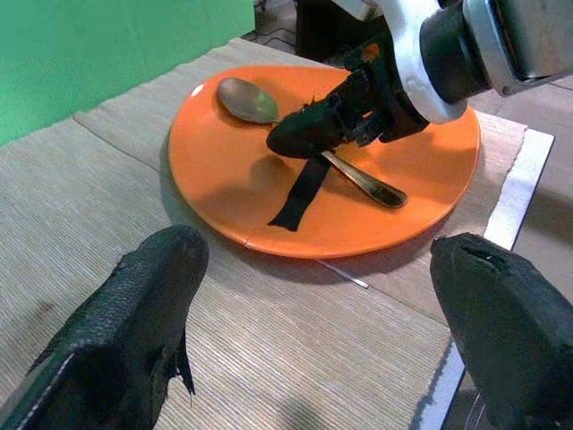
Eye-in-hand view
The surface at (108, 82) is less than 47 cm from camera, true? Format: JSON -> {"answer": true}
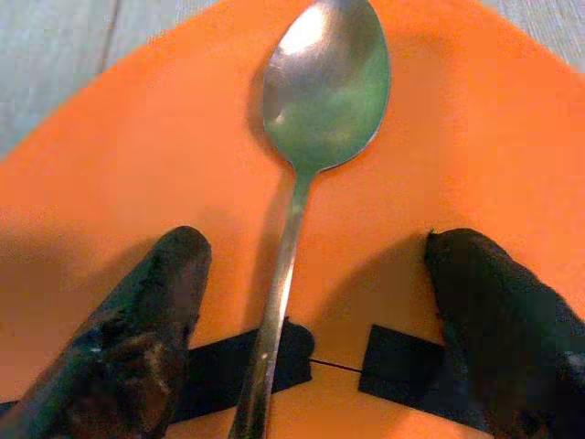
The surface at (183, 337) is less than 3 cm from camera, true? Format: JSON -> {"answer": false}
